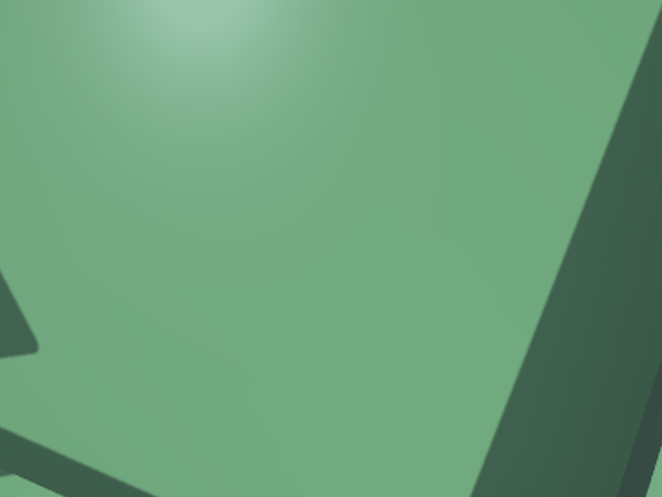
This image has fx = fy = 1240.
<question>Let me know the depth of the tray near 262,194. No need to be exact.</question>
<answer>21 cm.</answer>
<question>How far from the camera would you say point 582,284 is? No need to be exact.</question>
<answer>21 cm.</answer>
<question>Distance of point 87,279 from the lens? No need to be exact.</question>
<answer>20 cm.</answer>
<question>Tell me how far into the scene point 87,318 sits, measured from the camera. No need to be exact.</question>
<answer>20 cm.</answer>
